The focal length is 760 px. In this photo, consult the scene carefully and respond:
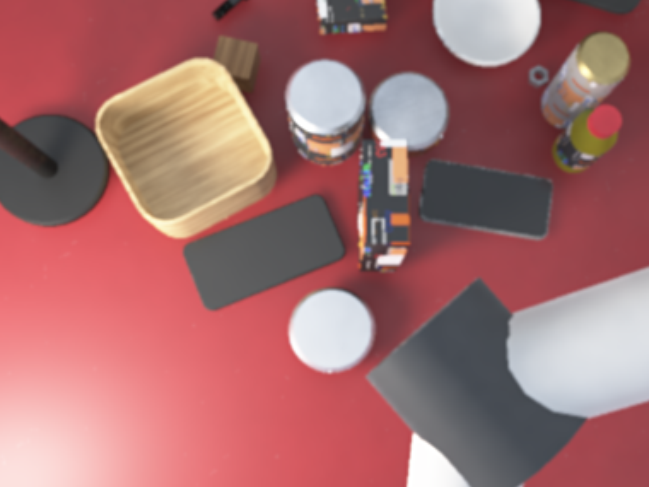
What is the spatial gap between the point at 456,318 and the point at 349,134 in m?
0.403

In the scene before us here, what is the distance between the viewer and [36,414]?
0.782 metres

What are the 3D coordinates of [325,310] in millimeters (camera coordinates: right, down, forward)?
(1, 66, 760)

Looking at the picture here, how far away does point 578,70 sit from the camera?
2.315ft

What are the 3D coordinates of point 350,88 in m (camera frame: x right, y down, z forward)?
(0.026, -0.145, 0.722)

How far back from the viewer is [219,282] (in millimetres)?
794

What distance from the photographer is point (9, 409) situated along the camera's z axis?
783mm

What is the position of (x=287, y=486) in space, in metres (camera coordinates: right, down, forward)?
(-0.037, 0.244, 0.763)

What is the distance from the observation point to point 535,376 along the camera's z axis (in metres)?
0.356

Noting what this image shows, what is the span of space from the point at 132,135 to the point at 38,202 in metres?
0.115

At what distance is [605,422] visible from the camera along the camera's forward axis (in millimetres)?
768

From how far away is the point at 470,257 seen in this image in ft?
2.632

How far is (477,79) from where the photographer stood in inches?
32.99

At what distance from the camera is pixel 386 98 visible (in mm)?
799

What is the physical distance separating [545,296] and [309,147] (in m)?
0.293
